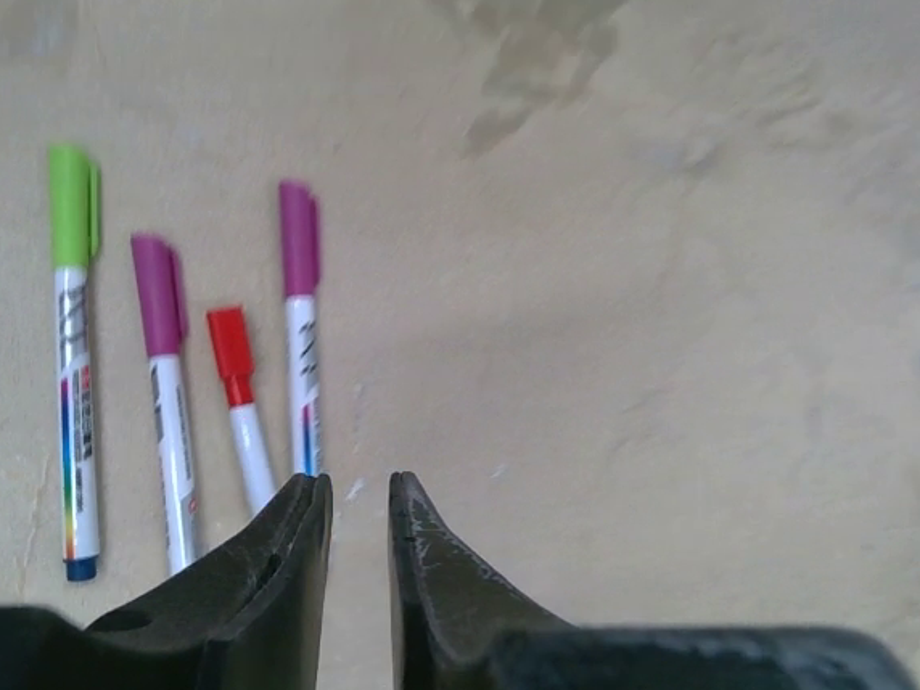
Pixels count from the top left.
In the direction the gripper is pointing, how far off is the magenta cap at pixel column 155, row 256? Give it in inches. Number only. 4.0
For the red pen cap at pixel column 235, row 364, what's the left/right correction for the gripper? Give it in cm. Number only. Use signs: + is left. 4.5
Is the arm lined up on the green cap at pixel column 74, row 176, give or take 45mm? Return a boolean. false
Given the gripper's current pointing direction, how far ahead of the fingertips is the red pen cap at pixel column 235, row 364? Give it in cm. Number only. 7.5
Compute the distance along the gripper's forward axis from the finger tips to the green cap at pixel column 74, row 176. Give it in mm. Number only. 119
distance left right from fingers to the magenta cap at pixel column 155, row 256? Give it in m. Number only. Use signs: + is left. 0.072
